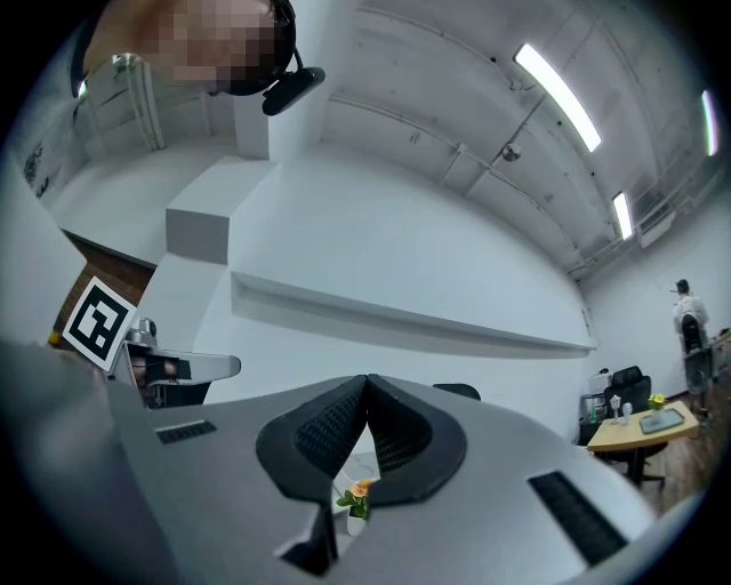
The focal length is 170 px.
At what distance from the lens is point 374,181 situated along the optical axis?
1269 mm

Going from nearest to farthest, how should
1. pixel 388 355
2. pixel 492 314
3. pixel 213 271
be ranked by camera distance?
1. pixel 213 271
2. pixel 388 355
3. pixel 492 314

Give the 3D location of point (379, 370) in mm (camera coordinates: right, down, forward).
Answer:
(56, 396, 803)

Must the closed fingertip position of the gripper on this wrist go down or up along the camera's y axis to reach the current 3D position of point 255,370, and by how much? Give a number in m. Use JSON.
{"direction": "down", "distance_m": 0.300}

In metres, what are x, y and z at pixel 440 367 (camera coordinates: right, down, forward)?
(0.413, 0.443, 0.902)

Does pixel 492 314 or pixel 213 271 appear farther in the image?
pixel 492 314

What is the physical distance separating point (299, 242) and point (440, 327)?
91.3cm

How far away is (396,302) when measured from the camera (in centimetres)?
81.8

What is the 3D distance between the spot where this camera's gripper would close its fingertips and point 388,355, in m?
0.802

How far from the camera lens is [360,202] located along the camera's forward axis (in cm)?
108.3

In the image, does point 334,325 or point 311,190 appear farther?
point 311,190

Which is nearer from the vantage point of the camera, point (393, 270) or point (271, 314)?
point (271, 314)

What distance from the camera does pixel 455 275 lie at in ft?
3.395

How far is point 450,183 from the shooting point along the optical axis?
164.0cm

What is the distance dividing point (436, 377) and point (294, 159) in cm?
184.1

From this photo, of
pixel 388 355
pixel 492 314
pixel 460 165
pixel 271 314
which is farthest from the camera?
pixel 460 165

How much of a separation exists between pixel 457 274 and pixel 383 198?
757mm

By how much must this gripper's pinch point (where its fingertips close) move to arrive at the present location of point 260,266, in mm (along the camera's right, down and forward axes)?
(-472, -158, 589)

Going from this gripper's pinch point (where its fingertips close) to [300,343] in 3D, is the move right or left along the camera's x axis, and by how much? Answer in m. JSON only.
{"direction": "left", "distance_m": 0.305}

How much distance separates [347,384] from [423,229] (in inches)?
48.55

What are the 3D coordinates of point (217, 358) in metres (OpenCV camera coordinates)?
(-0.169, 0.076, 0.150)

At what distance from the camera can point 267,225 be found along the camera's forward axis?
799 millimetres

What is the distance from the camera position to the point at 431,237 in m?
1.138

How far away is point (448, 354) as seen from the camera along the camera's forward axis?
3.123ft

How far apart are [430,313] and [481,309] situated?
43.0 cm

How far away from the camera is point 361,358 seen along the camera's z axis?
80.4 centimetres

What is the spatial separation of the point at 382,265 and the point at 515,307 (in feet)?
3.786
